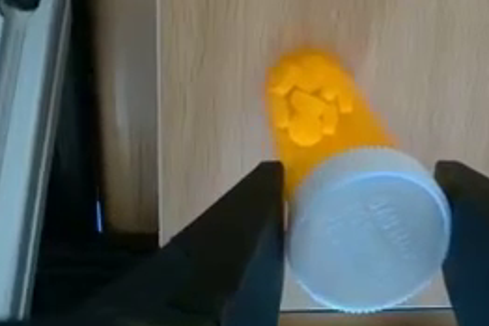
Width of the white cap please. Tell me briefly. About 1.0 in.
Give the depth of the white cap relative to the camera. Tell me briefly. The camera is 3.5 in from the white cap.
